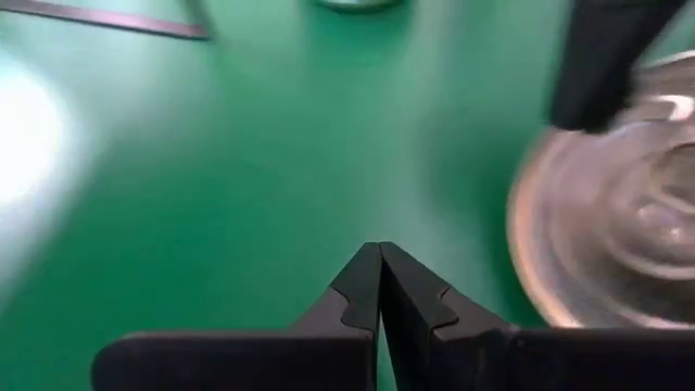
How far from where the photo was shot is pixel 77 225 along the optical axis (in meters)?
0.16

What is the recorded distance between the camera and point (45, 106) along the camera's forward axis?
0.19 meters

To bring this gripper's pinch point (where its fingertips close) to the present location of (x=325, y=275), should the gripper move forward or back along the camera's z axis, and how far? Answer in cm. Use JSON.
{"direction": "forward", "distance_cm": 3.3}

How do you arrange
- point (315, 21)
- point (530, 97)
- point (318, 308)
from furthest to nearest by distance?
point (315, 21) → point (530, 97) → point (318, 308)

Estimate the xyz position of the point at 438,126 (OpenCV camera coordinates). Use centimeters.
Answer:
(4.4, -3.6, 17.6)

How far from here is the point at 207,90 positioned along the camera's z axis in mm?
193

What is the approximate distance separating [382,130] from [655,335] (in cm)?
14.9

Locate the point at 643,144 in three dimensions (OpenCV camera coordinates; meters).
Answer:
(0.110, -0.020, 0.130)

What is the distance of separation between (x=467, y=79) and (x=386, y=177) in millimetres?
77

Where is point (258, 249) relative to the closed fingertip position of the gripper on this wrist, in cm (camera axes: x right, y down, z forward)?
(-4.9, 0.2, 3.9)

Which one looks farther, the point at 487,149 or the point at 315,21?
the point at 315,21

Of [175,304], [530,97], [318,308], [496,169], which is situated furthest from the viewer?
[530,97]

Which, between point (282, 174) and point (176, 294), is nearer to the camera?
point (176, 294)

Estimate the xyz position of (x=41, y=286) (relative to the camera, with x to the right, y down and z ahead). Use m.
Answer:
(-0.128, 0.036, 0.144)

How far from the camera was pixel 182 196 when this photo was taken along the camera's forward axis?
0.532 feet

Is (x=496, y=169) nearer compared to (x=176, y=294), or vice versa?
(x=176, y=294)

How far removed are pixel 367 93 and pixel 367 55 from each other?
2.9 cm

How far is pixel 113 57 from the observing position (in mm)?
208

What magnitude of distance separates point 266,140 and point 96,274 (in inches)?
3.69

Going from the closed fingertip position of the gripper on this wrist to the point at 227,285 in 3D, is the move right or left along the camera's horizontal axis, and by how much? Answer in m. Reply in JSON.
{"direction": "left", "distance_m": 0.060}

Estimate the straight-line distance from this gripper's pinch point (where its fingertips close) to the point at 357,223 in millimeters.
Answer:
45

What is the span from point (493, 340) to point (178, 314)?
0.13m

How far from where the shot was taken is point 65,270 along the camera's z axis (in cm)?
14.7

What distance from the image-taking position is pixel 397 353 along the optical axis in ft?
0.27

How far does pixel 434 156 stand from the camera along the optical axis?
6.61 inches

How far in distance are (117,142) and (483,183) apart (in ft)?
0.60

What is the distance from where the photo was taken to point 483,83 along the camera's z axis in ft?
0.62
